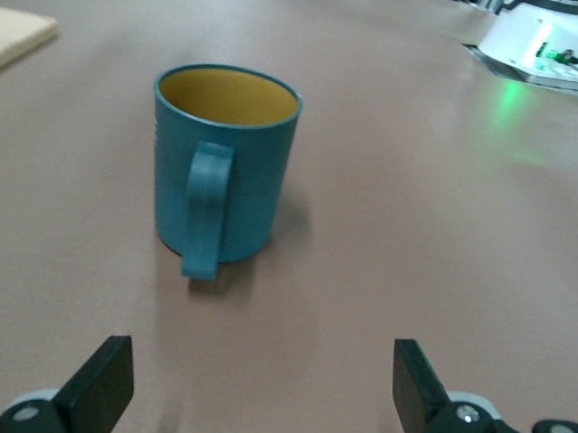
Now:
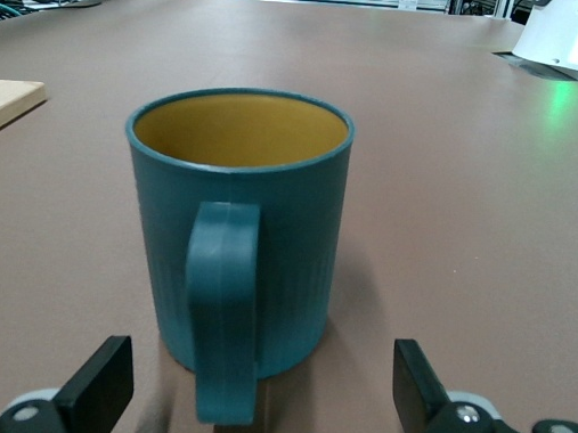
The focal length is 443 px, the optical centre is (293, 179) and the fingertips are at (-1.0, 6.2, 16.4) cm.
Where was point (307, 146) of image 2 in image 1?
[268, 114]
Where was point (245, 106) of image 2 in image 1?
[232, 79]
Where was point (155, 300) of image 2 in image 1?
[156, 201]
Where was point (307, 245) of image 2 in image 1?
[260, 178]
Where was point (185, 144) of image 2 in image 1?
[190, 101]
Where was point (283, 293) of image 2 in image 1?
[242, 207]
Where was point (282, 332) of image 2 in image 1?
[238, 233]
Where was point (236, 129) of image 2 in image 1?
[224, 95]
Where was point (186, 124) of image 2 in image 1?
[192, 87]
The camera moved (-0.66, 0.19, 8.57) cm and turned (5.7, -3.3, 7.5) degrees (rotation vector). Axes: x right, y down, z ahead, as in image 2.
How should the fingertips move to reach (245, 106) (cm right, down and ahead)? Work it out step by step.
Match in image 1: (232, 79)
Lens distortion: small
Corrected for the turn = (232, 79) rotated by (-5.7, 3.3, -7.5) degrees = (249, 132)
Shift in y = 132 - 106 = 26 px
Pixels from centre = 132 - 179 = -47 px
Depth = (focal length * move down - pixels from centre * move ahead) / shift = (443 * 0.19 - (-47) * 8.57) / 26 = (84.17 - (-402.79)) / 26 = 486.96 / 26 = 18.7 cm
Right of the camera = (x - centre x) * depth / focal length = (245 - 293) * 18.7 / 443 = -2.0 cm
Down from the camera = (y - centre y) * depth / focal length = (106 - 179) * 18.7 / 443 = -3.1 cm
Offset = (right, down, depth) - fingertips = (-2.0, -3.1, 18.7) - (-1.0, 6.2, 16.4) = (-1.0, -9.3, 2.3) cm
If I closed now, would that point be between the fingertips? no
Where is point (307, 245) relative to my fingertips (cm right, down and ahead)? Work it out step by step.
Match in image 1: (260, 178)
Lens distortion: small
Corrected for the turn = (260, 178) rotated by (-5.7, 3.3, -7.5) degrees = (288, 225)
Shift in y = 225 - 245 = -20 px
Pixels from centre = 225 - 179 = 46 px
Depth = (focal length * move down - pixels from centre * move ahead) / shift = (443 * 0.19 - 46 * 8.57) / (-20) = (84.17 - 394.22) / (-20) = -310.05 / (-20) = 15.5 cm
Right of the camera = (x - centre x) * depth / focal length = (307 - 293) * 15.5 / 443 = 0.5 cm
Down from the camera = (y - centre y) * depth / focal length = (245 - 179) * 15.5 / 443 = 2.3 cm
Offset = (right, down, depth) - fingertips = (0.5, 2.3, 15.5) - (-1.0, 6.2, 16.4) = (1.5, -3.9, -0.9) cm
If I closed now, would that point be between the fingertips? no
